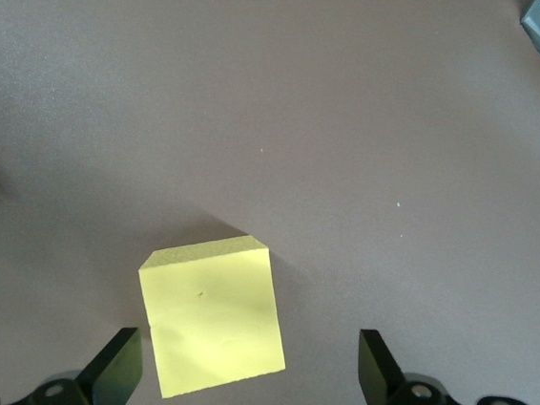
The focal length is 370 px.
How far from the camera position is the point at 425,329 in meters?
0.259

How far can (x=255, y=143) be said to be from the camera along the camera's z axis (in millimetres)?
235

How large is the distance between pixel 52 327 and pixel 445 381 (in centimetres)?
26.5

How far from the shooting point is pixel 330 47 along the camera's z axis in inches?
9.57

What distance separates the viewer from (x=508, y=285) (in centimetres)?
27.1

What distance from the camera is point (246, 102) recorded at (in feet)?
0.766

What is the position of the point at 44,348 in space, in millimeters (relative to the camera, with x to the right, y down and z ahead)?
(-132, 85, 214)

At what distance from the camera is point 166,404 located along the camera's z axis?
227mm

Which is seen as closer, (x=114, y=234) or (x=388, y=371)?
(x=388, y=371)

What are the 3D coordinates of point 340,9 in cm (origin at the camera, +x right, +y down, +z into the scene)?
(4.6, -12.7, 24.4)

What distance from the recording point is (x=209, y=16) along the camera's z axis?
229 mm

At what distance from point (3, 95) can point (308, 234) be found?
0.196 meters

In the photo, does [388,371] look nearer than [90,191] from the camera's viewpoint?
Yes

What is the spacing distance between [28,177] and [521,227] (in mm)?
333

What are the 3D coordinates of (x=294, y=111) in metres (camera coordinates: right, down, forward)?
(0.016, -0.059, 0.239)

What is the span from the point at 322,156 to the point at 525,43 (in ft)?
0.581

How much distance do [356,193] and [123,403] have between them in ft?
0.586

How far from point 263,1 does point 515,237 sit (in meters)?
0.244

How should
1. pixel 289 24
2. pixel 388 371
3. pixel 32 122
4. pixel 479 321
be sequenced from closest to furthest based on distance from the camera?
1. pixel 388 371
2. pixel 32 122
3. pixel 289 24
4. pixel 479 321

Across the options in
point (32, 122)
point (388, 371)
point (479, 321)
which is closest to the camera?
point (388, 371)

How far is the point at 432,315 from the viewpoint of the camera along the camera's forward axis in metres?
0.260

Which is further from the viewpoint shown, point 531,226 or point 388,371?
point 531,226

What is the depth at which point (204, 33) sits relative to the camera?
0.228 m
